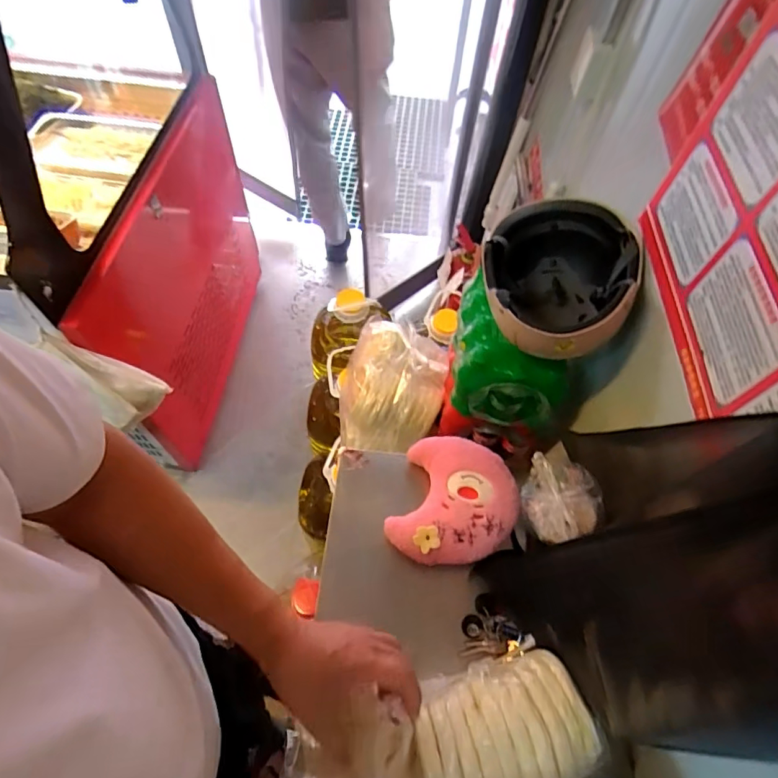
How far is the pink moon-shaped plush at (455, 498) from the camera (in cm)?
66.2
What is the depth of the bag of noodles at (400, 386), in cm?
97.3
